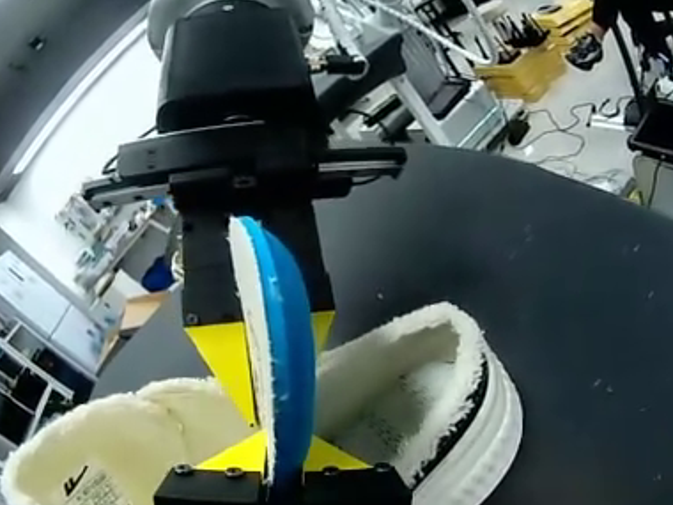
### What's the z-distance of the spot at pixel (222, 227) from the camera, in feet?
0.5

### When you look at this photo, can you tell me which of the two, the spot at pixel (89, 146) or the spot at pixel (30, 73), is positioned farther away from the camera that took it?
spot at pixel (89, 146)

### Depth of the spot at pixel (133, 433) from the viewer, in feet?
0.4

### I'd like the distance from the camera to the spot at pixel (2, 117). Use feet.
9.5

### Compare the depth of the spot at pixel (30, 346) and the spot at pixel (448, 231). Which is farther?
spot at pixel (30, 346)

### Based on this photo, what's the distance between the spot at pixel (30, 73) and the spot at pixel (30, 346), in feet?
10.4

